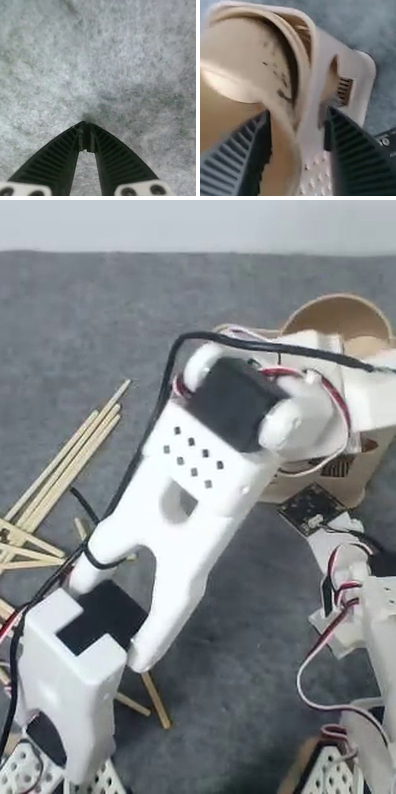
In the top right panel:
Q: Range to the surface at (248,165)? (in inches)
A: Approximately 4.0 inches.
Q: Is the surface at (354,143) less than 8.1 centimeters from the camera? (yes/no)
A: No.
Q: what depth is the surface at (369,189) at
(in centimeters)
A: Approximately 8.9 centimeters.
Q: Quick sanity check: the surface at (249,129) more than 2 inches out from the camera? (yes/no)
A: Yes.
